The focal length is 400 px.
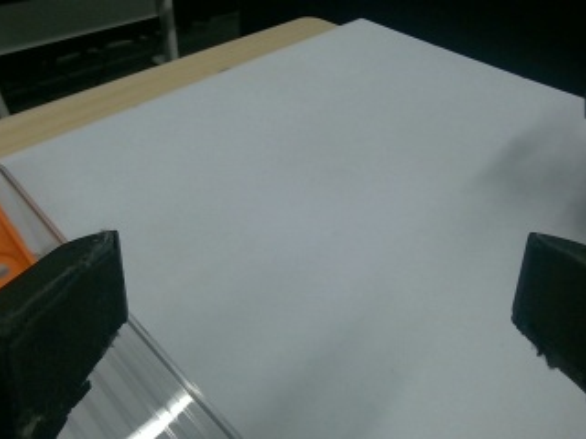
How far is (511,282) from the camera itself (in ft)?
0.909

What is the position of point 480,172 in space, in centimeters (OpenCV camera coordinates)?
(16.9, -4.2, 36.1)

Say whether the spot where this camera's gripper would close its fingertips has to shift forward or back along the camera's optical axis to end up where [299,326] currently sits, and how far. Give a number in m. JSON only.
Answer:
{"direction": "forward", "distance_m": 0.124}

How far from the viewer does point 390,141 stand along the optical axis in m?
0.383

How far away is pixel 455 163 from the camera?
36.7 cm

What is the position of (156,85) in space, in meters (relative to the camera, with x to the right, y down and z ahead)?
(-0.160, -0.158, 0.462)

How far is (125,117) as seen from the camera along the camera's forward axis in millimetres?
373

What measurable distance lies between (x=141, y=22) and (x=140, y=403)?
219.5cm

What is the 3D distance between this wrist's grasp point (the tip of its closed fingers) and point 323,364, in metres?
0.132

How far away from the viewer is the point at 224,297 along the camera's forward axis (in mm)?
247

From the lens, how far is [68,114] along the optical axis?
0.406 meters

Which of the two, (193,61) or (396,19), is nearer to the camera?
(193,61)

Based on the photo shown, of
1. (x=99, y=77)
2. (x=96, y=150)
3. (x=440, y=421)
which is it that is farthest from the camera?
(x=99, y=77)

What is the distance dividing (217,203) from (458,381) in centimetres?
19.9

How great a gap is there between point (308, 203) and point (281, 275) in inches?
2.86

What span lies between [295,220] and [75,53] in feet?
6.598

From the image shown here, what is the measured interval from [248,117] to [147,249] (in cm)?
18.1

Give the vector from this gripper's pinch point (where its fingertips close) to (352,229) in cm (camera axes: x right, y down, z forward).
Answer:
(3.7, 0.0, 18.3)

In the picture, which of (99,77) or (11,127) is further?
(99,77)

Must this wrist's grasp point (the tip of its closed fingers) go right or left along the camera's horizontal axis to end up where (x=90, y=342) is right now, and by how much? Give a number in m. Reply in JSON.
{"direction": "left", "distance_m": 0.044}

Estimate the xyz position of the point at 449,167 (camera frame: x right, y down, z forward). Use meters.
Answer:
(0.141, -0.047, 0.362)

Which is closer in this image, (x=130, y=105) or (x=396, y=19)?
(x=130, y=105)

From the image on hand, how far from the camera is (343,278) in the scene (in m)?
0.265

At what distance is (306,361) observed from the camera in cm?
22.3

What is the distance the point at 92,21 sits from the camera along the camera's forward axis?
1.466 meters

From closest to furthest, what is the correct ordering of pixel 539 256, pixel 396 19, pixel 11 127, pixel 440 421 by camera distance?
pixel 539 256
pixel 440 421
pixel 11 127
pixel 396 19

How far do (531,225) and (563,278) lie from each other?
28.2cm
